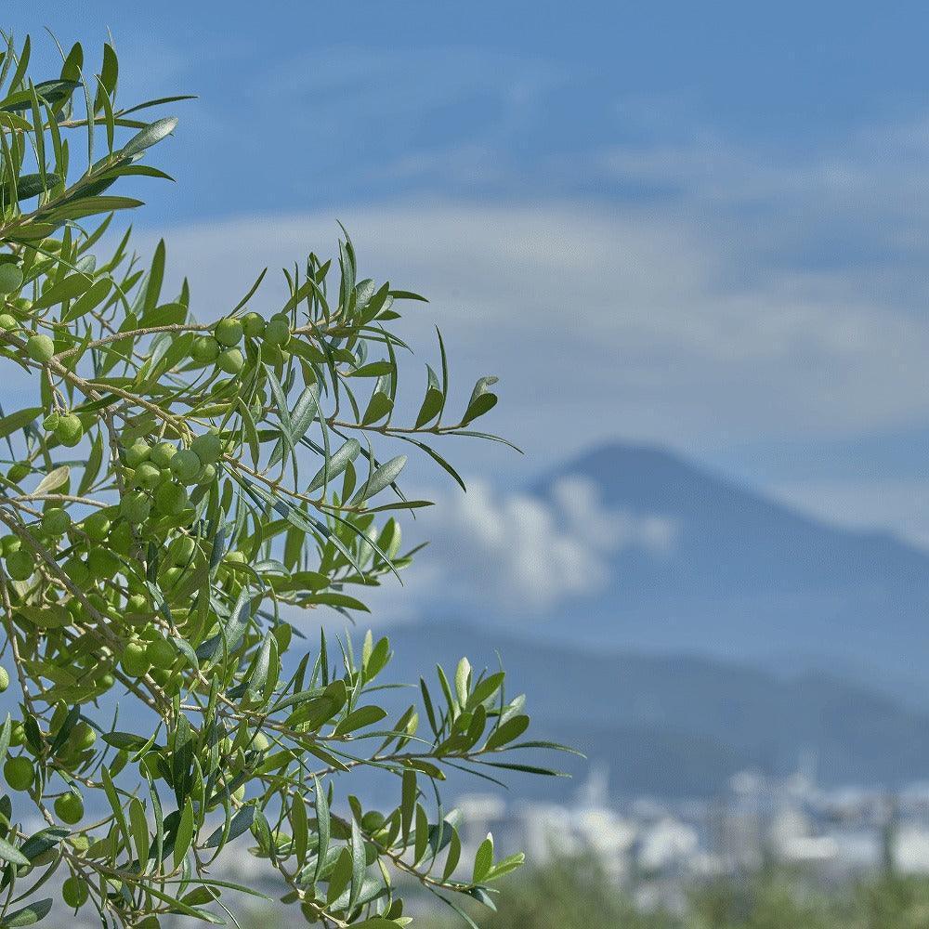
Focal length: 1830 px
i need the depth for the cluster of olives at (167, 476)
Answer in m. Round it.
Close to 1.06 m.
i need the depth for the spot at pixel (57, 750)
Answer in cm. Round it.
Roughly 123 cm.
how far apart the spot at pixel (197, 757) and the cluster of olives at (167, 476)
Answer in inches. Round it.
About 6 in.
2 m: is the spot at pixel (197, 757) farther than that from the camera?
no
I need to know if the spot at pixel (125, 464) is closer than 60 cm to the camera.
no
